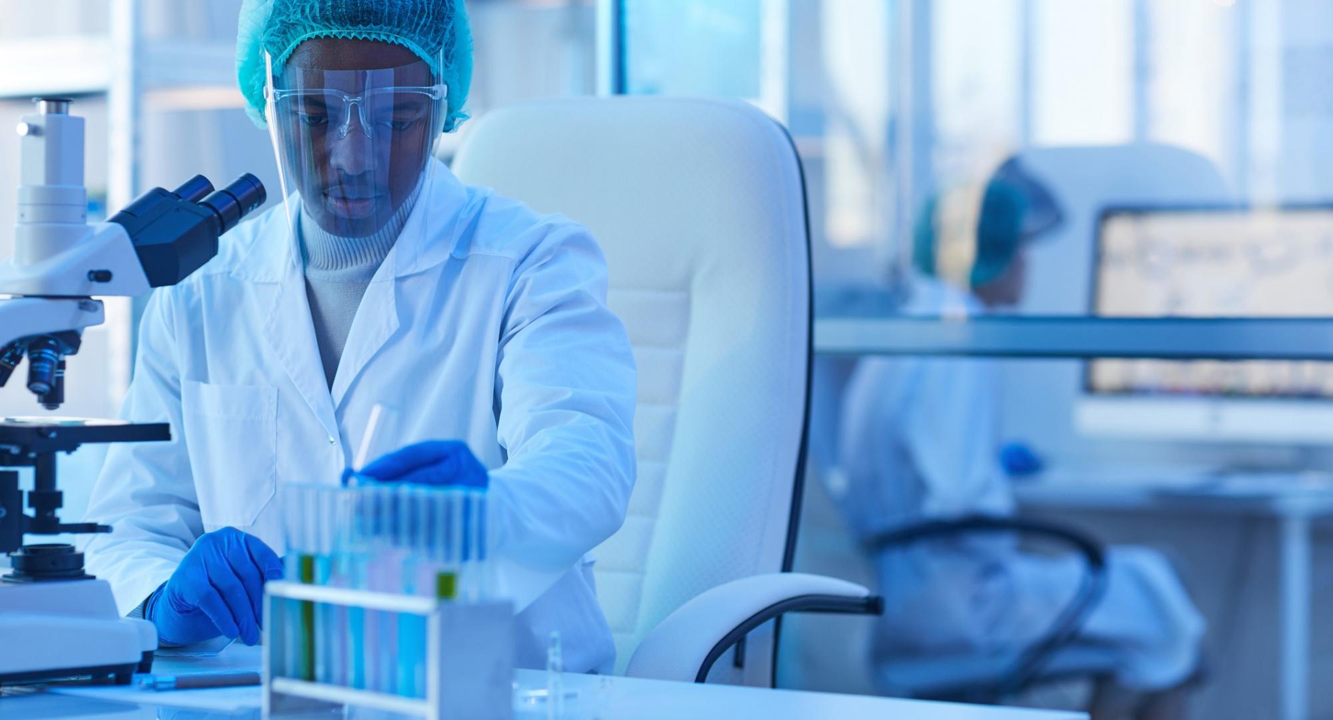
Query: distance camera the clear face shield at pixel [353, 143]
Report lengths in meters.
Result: approx. 2.08 m
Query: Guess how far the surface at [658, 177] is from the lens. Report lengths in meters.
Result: approx. 2.50 m
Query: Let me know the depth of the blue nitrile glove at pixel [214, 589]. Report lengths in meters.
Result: approx. 1.95 m
